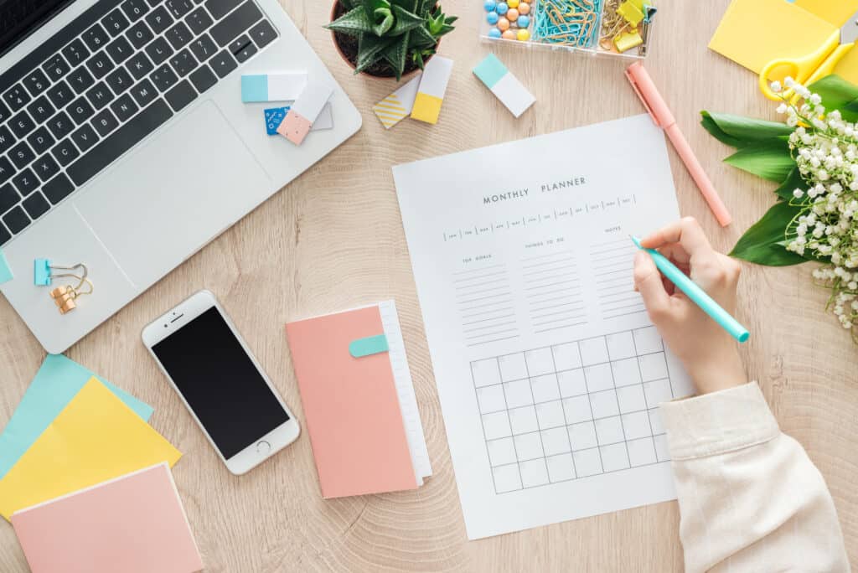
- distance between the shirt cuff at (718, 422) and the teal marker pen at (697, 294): 104 mm.
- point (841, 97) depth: 621 mm.
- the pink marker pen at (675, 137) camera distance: 639 mm.
